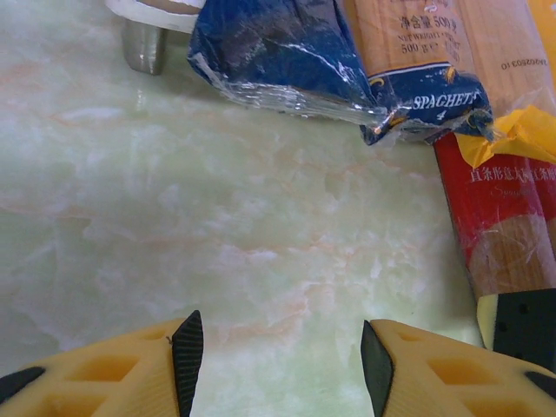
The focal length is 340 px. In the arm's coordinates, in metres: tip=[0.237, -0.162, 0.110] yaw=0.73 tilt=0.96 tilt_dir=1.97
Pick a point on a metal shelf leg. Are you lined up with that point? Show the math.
Metal shelf leg: pixel (143, 43)
Where the gripper would land, going straight down: (204, 326)
Gap right in the picture ~ -0.054 m
Gap up in the picture ~ 0.142 m
Picture right, in the arm's axes = (cos(yaw), sin(yaw)) = (cos(0.73), sin(0.73)) = (0.745, 0.667)
Picture up, in the arm's axes = (-sin(yaw), cos(yaw)) = (-0.667, 0.745)
Move = gap right * picture right + gap up * picture up = -0.054 * (0.745, 0.667) + 0.142 * (-0.667, 0.745) = (-0.135, 0.070) m
New position = tip + move = (0.237, -0.162) + (-0.135, 0.070) = (0.102, -0.092) m
Length of the move = sqrt((-0.135)**2 + 0.070**2) = 0.152 m
Lined up (within 0.02 m)? 0.152 >= 0.02, so no
